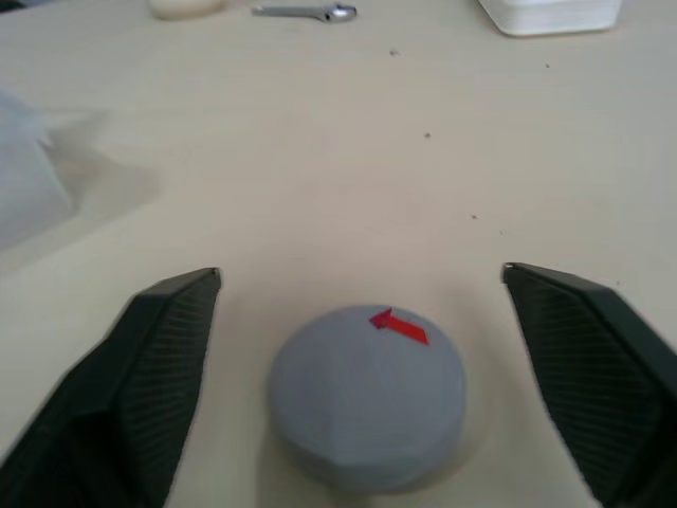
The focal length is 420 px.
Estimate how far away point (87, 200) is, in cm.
19.7
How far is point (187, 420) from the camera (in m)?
0.08
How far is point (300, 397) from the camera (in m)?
0.09
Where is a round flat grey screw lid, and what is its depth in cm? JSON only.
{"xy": [368, 397], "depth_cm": 9.0}
